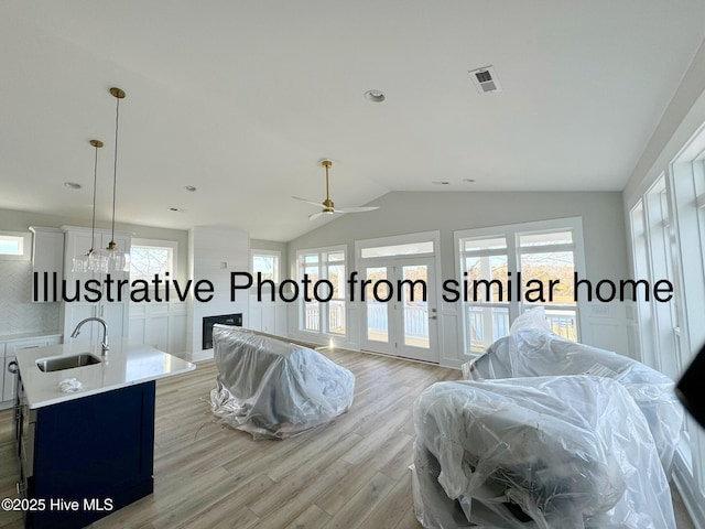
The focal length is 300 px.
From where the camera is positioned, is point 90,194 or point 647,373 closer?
point 647,373

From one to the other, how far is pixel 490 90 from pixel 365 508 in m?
2.96

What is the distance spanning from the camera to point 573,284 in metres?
4.12

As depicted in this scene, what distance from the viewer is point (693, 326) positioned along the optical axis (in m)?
1.91

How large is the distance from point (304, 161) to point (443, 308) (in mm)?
3258

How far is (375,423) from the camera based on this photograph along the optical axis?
3197mm

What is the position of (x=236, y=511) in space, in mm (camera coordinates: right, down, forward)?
(-770, 1638, 2018)

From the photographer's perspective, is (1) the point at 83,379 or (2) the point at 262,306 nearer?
(1) the point at 83,379

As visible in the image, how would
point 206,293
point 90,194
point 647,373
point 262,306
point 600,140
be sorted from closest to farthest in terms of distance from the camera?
point 647,373, point 600,140, point 90,194, point 206,293, point 262,306

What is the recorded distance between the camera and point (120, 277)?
4695mm

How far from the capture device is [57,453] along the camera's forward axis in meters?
1.83

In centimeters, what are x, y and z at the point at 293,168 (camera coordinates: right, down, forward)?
(-86, -140, 444)

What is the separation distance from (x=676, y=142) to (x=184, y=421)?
15.5 feet

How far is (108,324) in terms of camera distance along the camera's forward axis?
4598 mm

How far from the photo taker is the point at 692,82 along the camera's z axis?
5.32ft

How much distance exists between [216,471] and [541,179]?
14.9 feet

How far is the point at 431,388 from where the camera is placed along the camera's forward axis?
1660 mm

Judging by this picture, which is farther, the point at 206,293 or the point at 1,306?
the point at 206,293

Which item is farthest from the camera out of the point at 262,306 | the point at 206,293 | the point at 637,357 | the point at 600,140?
the point at 262,306

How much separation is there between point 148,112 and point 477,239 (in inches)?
181

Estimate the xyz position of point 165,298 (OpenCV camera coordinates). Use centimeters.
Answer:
(-347, 62, 566)

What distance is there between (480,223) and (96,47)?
15.7 ft

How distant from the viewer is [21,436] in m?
2.41
